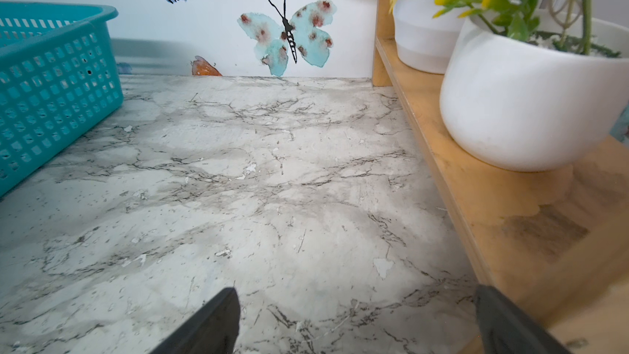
gripper aim correction toward the rigid teal plastic basket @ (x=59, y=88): 0.305 m to the left; 0.038 m up.
fingers to the rigid teal plastic basket forward along the gripper's axis: 0.195 m.
